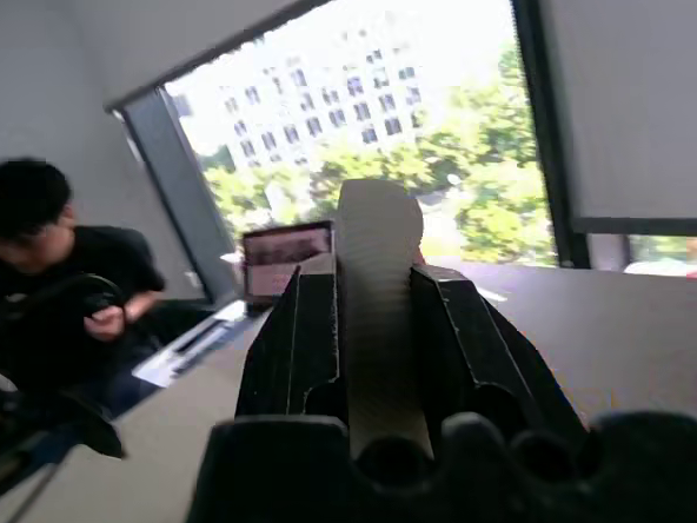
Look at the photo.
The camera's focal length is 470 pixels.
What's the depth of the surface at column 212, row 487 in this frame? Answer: 2.2in
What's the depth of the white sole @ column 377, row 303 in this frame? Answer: 3.7in
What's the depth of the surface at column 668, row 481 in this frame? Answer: 2.3in
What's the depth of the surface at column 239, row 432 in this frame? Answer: 2.5in
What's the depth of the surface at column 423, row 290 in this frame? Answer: 3.5in
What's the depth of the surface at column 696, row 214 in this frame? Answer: 31.4in
